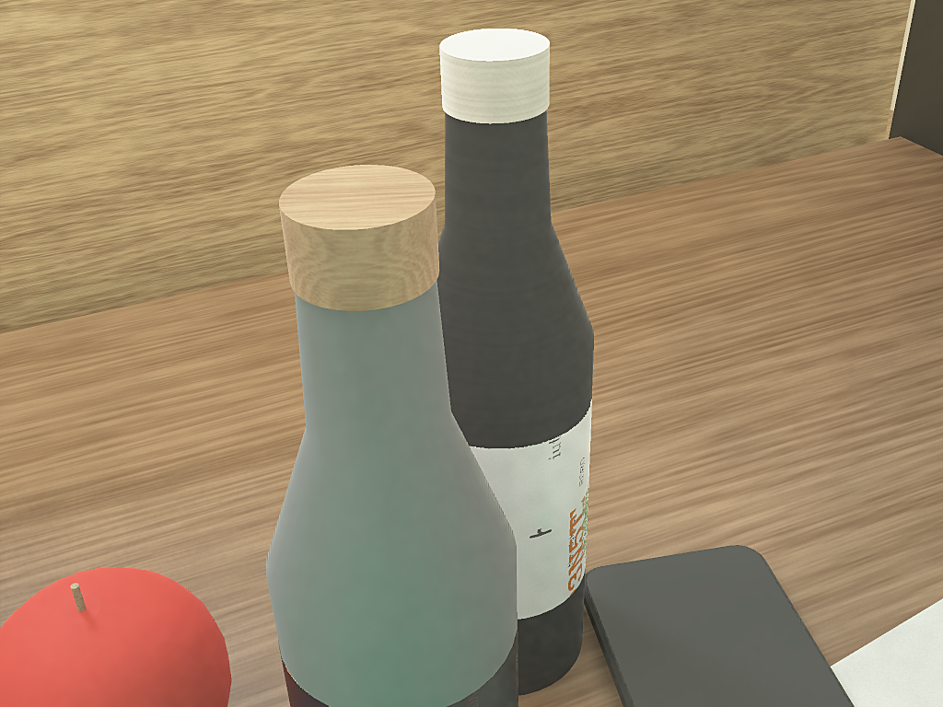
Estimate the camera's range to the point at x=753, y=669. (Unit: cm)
The point at x=753, y=669 sits about 38.2 cm away.

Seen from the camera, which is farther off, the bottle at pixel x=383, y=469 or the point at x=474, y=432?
The point at x=474, y=432 is farther.

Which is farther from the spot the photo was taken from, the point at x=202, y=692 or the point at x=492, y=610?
Probably the point at x=202, y=692.

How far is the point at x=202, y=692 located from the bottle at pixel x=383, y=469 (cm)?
Looks like 15.6 cm.

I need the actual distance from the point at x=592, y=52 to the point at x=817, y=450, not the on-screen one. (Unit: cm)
Estimated: 34.6 cm.

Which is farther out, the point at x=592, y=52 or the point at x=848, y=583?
The point at x=592, y=52 is deeper.

